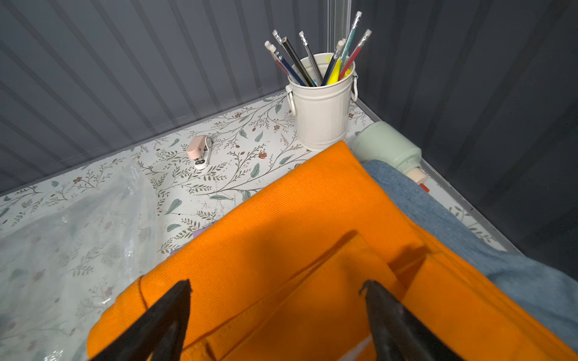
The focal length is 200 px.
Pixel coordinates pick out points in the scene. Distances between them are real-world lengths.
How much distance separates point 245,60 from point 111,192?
370 millimetres

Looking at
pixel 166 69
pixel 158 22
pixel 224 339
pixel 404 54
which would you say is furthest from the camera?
pixel 166 69

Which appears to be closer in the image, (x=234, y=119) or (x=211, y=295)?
(x=211, y=295)

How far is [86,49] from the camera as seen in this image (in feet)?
1.180

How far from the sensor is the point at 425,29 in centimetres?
28.2

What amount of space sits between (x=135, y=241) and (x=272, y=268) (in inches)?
11.16

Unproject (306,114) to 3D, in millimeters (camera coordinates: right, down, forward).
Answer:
(39, -88, 303)

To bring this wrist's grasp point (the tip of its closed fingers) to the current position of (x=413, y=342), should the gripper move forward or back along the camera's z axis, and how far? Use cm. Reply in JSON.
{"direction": "back", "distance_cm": 3.2}

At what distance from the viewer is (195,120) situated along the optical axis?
505 mm

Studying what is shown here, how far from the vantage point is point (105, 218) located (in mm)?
352

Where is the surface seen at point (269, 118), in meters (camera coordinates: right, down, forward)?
(-0.022, -0.117, 0.435)

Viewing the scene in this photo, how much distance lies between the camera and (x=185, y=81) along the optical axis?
17.36 inches

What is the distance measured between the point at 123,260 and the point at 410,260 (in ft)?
1.188

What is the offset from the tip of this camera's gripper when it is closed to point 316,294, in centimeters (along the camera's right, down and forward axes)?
(2.1, 1.4, 2.4)

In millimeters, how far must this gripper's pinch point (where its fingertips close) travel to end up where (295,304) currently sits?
32

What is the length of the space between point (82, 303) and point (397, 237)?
387mm

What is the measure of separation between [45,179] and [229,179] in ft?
1.430

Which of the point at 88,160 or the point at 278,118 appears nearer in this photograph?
the point at 278,118

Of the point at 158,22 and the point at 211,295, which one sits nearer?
the point at 211,295

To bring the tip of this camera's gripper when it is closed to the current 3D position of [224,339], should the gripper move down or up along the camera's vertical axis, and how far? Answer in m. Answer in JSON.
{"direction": "down", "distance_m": 0.041}

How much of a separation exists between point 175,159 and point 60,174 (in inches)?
11.04

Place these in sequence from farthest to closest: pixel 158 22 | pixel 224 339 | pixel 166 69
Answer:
pixel 166 69
pixel 158 22
pixel 224 339

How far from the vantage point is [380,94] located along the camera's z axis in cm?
41.1

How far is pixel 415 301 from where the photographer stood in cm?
10.1

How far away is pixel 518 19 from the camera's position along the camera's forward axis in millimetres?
188

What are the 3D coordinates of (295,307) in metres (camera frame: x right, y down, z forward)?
(0.009, 0.071, 0.118)

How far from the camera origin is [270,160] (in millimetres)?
366
